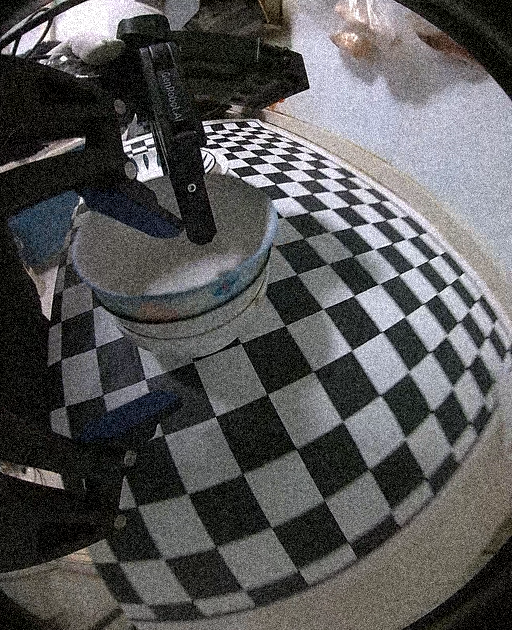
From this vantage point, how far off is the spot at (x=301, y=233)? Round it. 26 cm
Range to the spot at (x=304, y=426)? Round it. 15 cm
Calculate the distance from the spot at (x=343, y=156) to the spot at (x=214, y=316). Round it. 53 cm
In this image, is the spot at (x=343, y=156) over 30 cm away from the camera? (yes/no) yes
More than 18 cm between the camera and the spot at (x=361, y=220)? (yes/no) yes
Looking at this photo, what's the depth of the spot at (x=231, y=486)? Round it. 13 cm
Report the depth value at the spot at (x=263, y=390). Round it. 16 cm
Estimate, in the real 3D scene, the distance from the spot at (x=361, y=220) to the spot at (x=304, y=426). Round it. 27 cm
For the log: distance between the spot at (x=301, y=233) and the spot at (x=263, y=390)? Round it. 18 cm
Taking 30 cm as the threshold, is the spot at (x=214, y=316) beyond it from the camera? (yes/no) no
